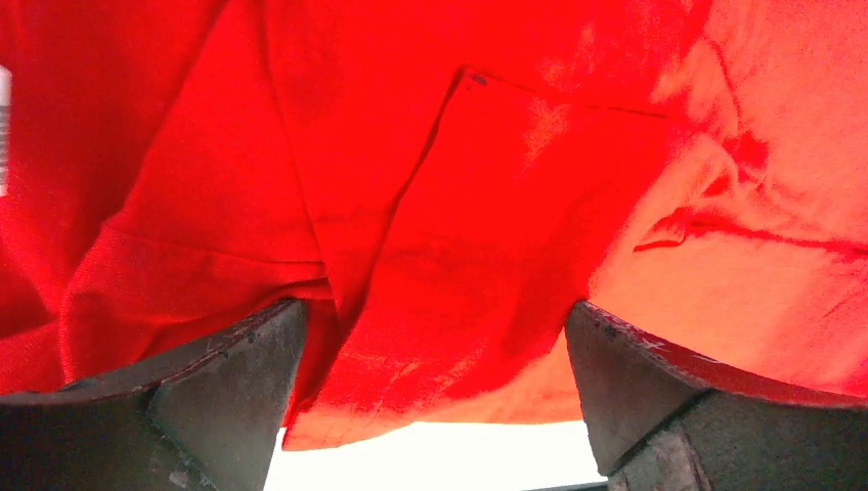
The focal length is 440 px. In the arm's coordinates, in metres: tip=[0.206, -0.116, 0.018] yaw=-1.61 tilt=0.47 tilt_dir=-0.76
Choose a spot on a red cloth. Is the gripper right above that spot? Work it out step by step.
Red cloth: at (447, 166)
Where the gripper would land: (427, 300)
Gap right in the image ≈ 0.008 m
Gap up in the image ≈ 0.046 m
Image right, in the arm's axes = (cos(yaw), sin(yaw)) = (cos(-1.61), sin(-1.61)) = (-0.039, -0.999)
Image up, in the arm's axes = (-sin(yaw), cos(yaw)) = (0.999, -0.039)
Move = gap right × image right + gap up × image up = 0.008 × (-0.039, -0.999) + 0.046 × (0.999, -0.039) = (0.046, -0.010) m
Goal = tip + move = (0.206, -0.116) + (0.046, -0.010) = (0.252, -0.126) m
Distance to move = √(0.046² + (-0.010)²) = 0.047 m
Lined up (within 0.02 m)? 0.047 ≥ 0.02, so no
